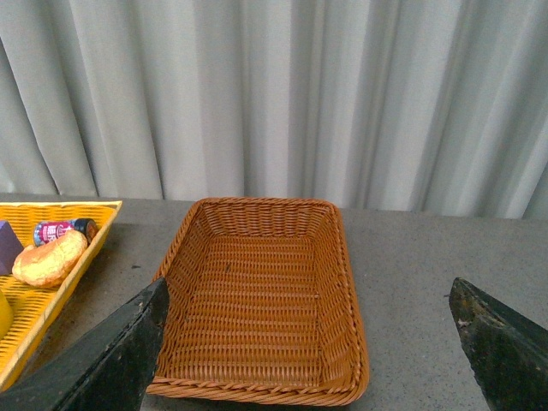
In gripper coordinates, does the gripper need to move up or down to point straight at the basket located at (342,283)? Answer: down
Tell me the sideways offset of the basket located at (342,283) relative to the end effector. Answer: right: 7.4 cm
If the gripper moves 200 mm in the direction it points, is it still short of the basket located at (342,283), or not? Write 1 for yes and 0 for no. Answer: 1
